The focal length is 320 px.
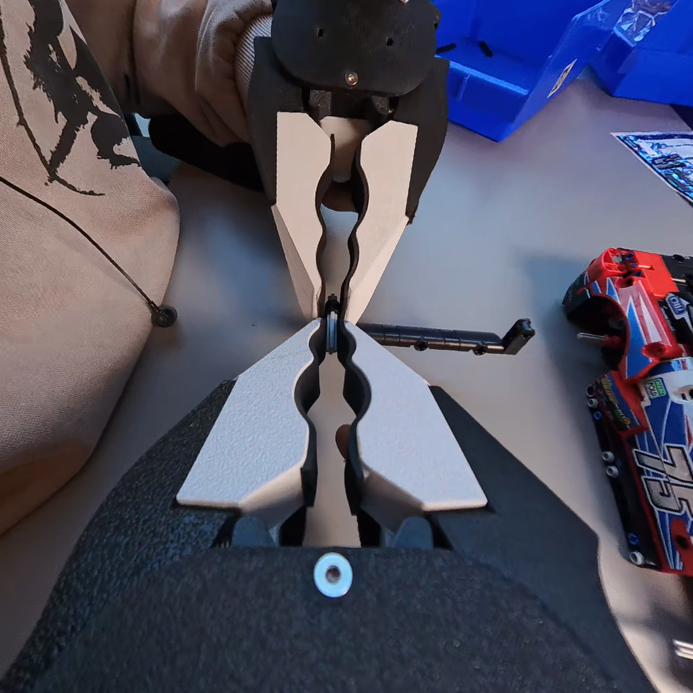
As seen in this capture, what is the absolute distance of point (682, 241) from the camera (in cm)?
30.0

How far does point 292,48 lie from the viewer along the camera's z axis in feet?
0.457

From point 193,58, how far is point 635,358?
0.345 meters

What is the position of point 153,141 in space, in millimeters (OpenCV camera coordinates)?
(-179, -187, 290)

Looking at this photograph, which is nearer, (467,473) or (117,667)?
(117,667)

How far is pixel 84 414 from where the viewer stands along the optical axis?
0.481ft

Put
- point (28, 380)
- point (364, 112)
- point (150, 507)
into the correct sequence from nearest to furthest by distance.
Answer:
point (150, 507), point (28, 380), point (364, 112)

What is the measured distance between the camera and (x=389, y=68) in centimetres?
14.3

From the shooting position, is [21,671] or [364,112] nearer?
[21,671]

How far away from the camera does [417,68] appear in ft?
0.474

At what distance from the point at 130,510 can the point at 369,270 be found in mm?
124

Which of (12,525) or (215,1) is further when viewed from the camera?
(215,1)

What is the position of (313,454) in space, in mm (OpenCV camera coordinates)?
(-8, 25, 73)

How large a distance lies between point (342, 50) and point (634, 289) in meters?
0.203

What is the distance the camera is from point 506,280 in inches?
10.00

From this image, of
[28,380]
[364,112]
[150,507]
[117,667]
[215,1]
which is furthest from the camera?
[215,1]

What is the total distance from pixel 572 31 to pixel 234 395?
1.349ft

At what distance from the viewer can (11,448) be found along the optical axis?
119mm

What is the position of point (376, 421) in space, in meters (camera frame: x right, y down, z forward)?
(0.007, 0.020, 0.082)

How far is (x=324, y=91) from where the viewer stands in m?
0.145

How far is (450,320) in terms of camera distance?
228 millimetres

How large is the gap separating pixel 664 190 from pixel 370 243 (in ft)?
1.265

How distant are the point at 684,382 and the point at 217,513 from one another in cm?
22.0
